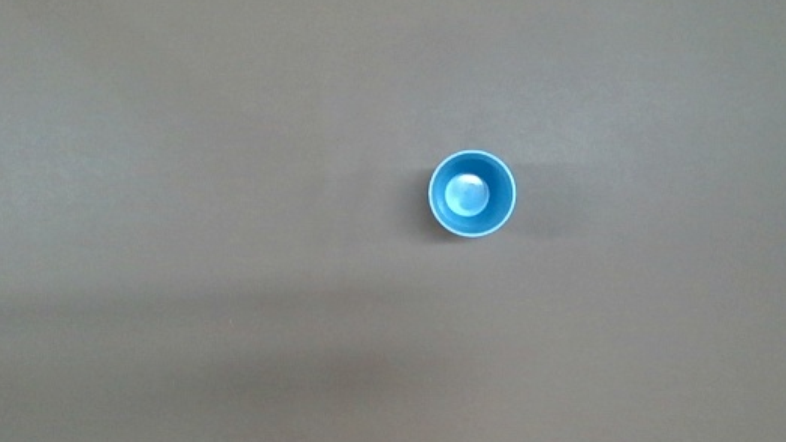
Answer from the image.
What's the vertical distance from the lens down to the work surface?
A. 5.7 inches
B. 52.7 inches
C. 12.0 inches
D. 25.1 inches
D.
